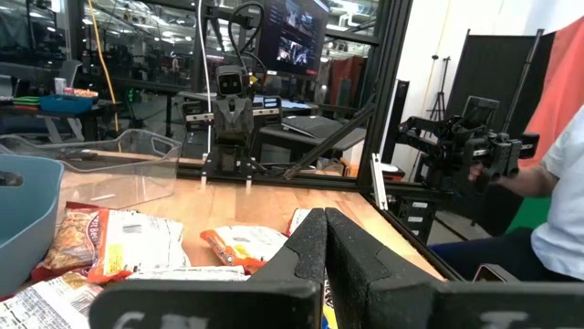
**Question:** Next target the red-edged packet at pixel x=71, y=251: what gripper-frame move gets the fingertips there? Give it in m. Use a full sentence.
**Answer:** Reaching the red-edged packet at pixel x=71, y=251 means the fingers travel 0.285 meters to the left, 0.164 meters down and 0.205 meters forward.

